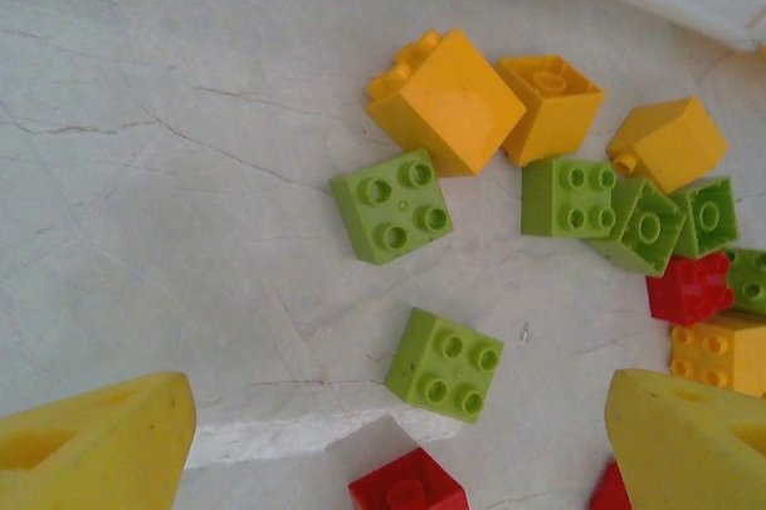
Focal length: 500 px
Prompt: if the gripper shifts left, is it moving away from the square green brick at <443, 362>?
Response: Yes

Prompt: which way does the square green brick at <443, 362> move in the image to get to the red brick at <405, 488>, up or down?
Response: Down

Prompt: do the fingertips overshoot the red brick at <405, 488> when the gripper goes 30mm forward?
Response: No

